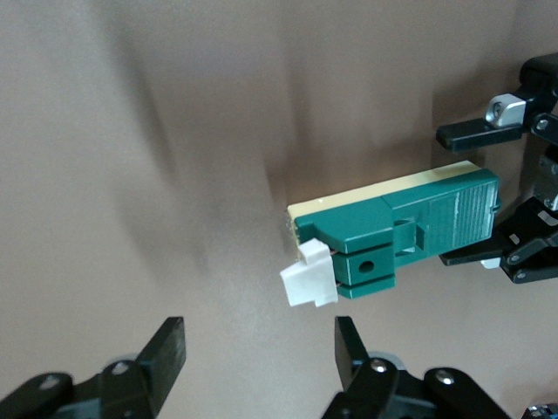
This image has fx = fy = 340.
* **less depth (pixel (19, 181) vs pixel (241, 330)):** pixel (19, 181)
* **which nearer pixel (470, 273) vs pixel (433, 105):** pixel (433, 105)
* **range to pixel (60, 278):** 20.1 cm
* **pixel (491, 344) depth from viewpoint:** 31.1 cm
